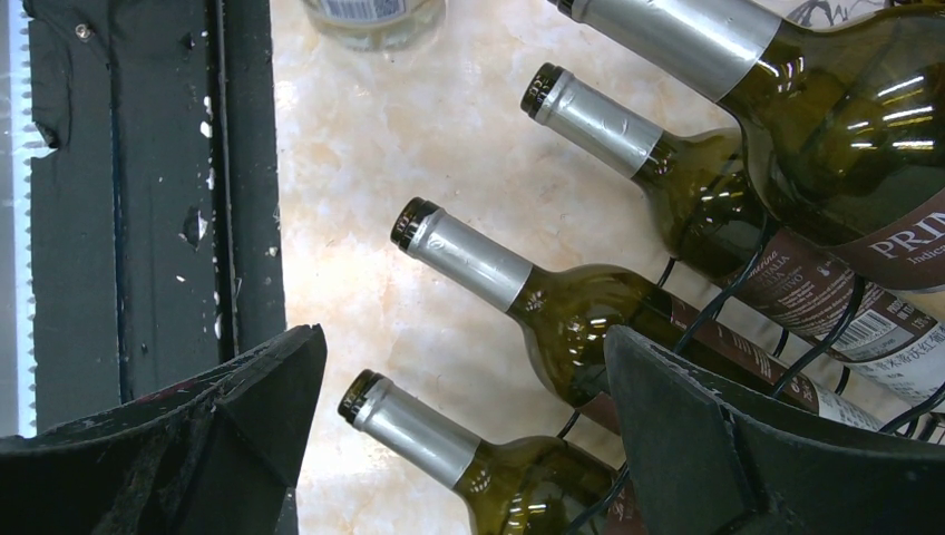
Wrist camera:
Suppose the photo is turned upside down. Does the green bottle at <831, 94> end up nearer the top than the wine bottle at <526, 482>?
no

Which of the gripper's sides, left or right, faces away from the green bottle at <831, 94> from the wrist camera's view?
left

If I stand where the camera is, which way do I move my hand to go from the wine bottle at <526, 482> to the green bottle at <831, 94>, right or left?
right

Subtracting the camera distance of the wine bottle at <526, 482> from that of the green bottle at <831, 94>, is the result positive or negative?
negative

